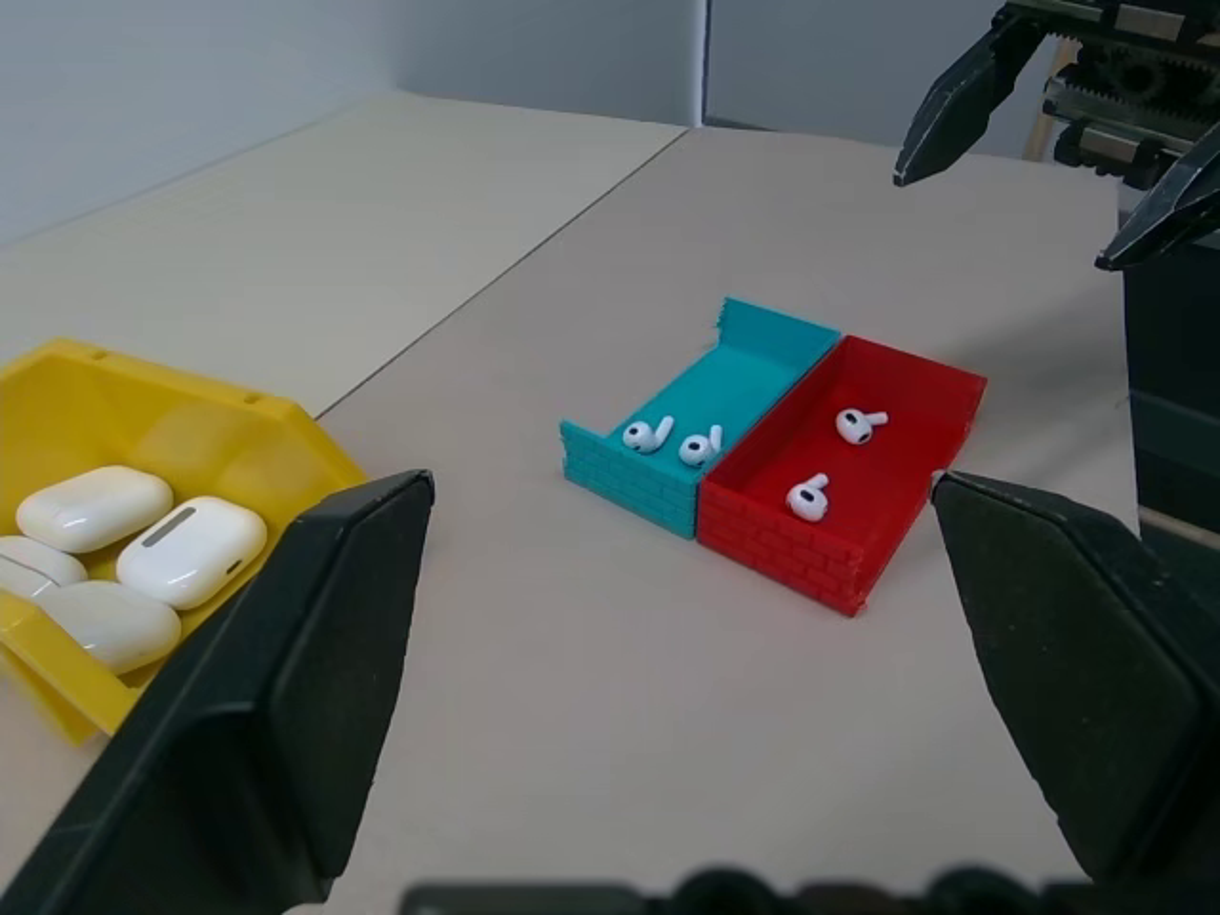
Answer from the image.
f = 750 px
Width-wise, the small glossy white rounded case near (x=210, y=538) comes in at 0.047 m.
